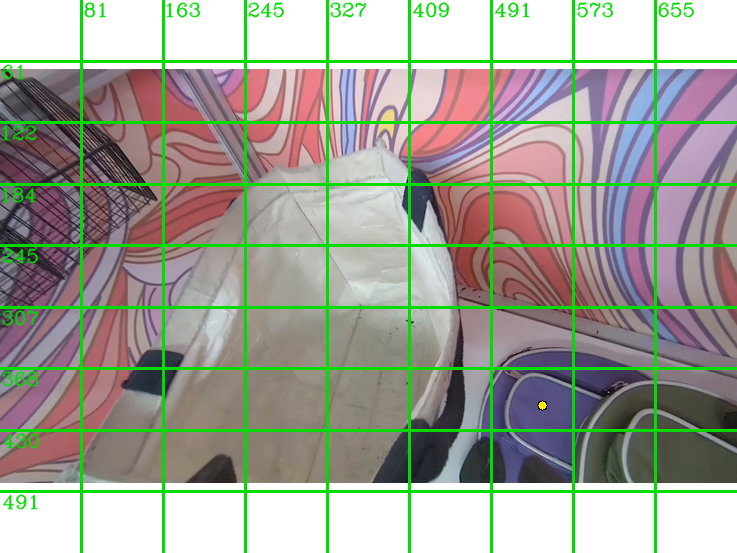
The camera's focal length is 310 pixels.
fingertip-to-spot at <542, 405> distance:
299 millimeters.
